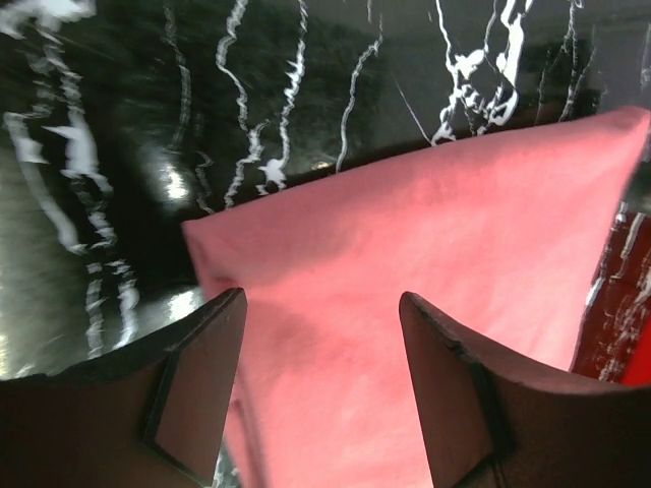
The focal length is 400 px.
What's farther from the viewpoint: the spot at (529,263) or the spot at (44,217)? The spot at (529,263).
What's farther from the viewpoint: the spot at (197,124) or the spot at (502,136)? The spot at (502,136).
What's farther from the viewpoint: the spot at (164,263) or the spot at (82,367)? The spot at (164,263).
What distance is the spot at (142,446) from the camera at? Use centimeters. ~7.0 centimetres.
